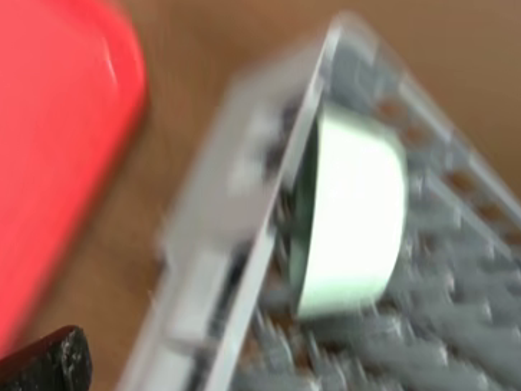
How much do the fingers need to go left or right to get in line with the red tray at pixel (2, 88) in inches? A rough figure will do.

left 6

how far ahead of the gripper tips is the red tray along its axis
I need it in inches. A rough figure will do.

6

